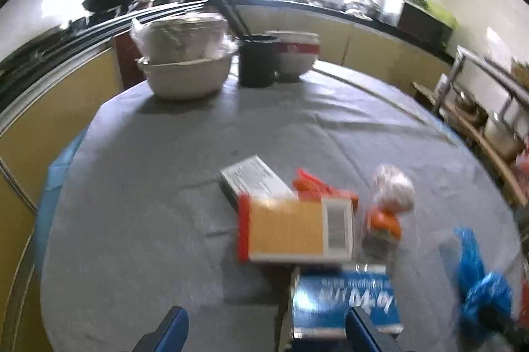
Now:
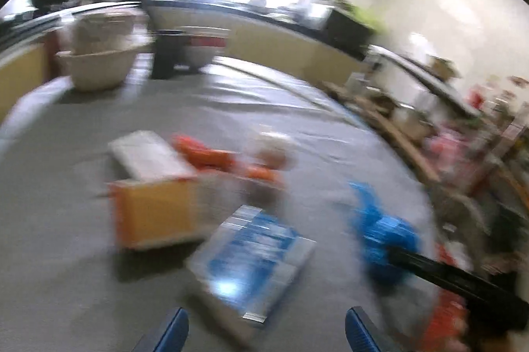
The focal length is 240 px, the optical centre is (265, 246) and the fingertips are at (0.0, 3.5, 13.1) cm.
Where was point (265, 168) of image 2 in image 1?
[389, 216]
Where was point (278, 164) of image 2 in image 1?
[402, 213]
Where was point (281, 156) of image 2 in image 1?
[406, 205]
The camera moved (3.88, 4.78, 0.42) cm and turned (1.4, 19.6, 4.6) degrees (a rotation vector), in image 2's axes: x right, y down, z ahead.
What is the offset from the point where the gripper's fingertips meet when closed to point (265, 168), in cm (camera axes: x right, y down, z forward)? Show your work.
In image 1: (389, 216)
Lens distortion: large, but it mostly cancels out here
Corrected for the turn = (389, 216) rotated by (-1.4, -19.6, -4.6) degrees = (295, 219)
Parallax in y = 219 - 168 = 51 px
Pixels from centre = 219 - 246 = -27 px
Depth = (focal length × move down - pixels from centre × move ahead) / parallax = (240 × 4.78 - (-27) × 0.42) / 51 = (1147.2 - (-11.34)) / 51 = 1158.54 / 51 = 22.7 cm
Right of the camera ≈ 0.0 cm
Down from the camera ≈ -7.7 cm
Offset = (right, down, depth) - fingertips = (0.0, -7.7, 22.7) - (0.0, 3.5, 13.1) = (0.0, -11.2, 9.6) cm
Would closing now pinch that exact spot? no
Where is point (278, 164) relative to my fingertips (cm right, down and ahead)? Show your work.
In image 1: (402, 213)
Lens distortion: large, but it mostly cancels out here
Corrected for the turn = (402, 213) rotated by (-1.4, -19.6, -4.6) degrees = (305, 216)
Parallax in y = 216 - 164 = 52 px
Pixels from centre = 216 - 246 = -30 px
Depth = (focal length × move down - pixels from centre × move ahead) / parallax = (240 × 4.78 - (-30) × 0.42) / 52 = (1147.2 - (-12.6)) / 52 = 1159.8 / 52 = 22.3 cm
Right of the camera ≈ 1.3 cm
Down from the camera ≈ -8.0 cm
Offset = (right, down, depth) - fingertips = (1.3, -8.0, 22.3) - (0.0, 3.5, 13.1) = (1.3, -11.5, 9.2) cm
Would closing now pinch that exact spot? no
